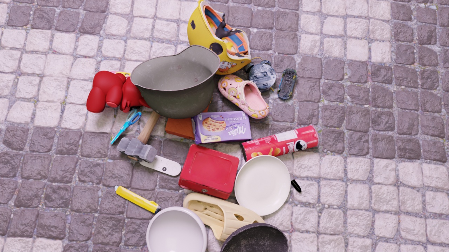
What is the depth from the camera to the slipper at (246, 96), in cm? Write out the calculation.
Edges: (221, 77), (268, 113)
Actual span across the line of sight ≈ 18.4 cm
Apparent span = √((268 - 221)² + (113 - 77)²) = 59 px
Focal length ≈ 320 px
Depth = focal length × actual span / apparent span = 320 × 18.4 / 59 = 99.8 cm
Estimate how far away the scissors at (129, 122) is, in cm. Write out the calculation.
Edges: (136, 108), (111, 144)
Actual span across the line of sight ≈ 13.7 cm
Apparent span = √((136 - 111)² + (144 - 108)²) = 44 px
Depth = focal length × actual span / apparent span = 320 × 13.7 / 44 = 99.6 cm
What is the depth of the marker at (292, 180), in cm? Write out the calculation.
Edges: (280, 161), (301, 192)
Actual span across the line of sight ≈ 11.5 cm
Apparent span = √((301 - 280)² + (192 - 161)²) = 37 px
Depth = focal length × actual span / apparent span = 320 × 11.5 / 37 = 99.5 cm
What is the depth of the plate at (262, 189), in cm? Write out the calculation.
Edges: (262, 155), (262, 216)
Actual span across the line of sight ≈ 18.3 cm
Apparent span = 216 - 155 = 61 px
Depth = focal length × actual span / apparent span = 320 × 18.3 / 61 = 96.0 cm
